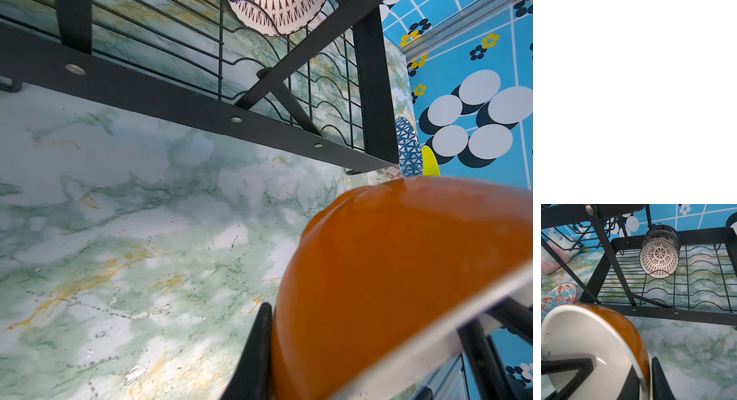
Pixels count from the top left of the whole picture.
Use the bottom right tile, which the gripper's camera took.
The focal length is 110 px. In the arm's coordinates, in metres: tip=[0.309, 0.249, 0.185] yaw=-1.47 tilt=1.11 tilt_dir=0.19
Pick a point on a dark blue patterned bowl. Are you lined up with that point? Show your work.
Dark blue patterned bowl: at (662, 227)
Where the gripper would land, going straight down: (643, 363)
Error right in the picture ~ 0.047 m
Error up in the picture ~ 0.328 m
Picture right, in the arm's axes = (cos(yaw), sin(yaw)) = (cos(-1.47), sin(-1.47)) = (0.101, -0.995)
Picture up, in the arm's axes = (-sin(yaw), cos(yaw)) = (0.995, 0.101)
Move = error right * picture right + error up * picture up = 0.047 * (0.101, -0.995) + 0.328 * (0.995, 0.101) = (0.331, -0.014) m
Target = tip + move = (0.309, 0.249) + (0.331, -0.014) = (0.640, 0.235) m
Length of the move = sqrt(0.331**2 + (-0.014)**2) = 0.331 m
Lined up (within 0.02 m)? 0.331 >= 0.02, so no
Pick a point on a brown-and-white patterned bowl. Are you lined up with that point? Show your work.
Brown-and-white patterned bowl: at (659, 260)
Where the gripper would land, going straight down: (643, 363)
Error right in the picture ~ 0.029 m
Error up in the picture ~ 0.281 m
Picture right, in the arm's axes = (cos(yaw), sin(yaw)) = (cos(-1.47), sin(-1.47)) = (0.101, -0.995)
Picture up, in the arm's axes = (-sin(yaw), cos(yaw)) = (0.995, 0.101)
Move = error right * picture right + error up * picture up = 0.029 * (0.101, -0.995) + 0.281 * (0.995, 0.101) = (0.283, 0.000) m
Target = tip + move = (0.309, 0.249) + (0.283, 0.000) = (0.592, 0.249) m
Length of the move = sqrt(0.283**2 + 0.000**2) = 0.283 m
Lined up (within 0.02 m)? 0.283 >= 0.02, so no
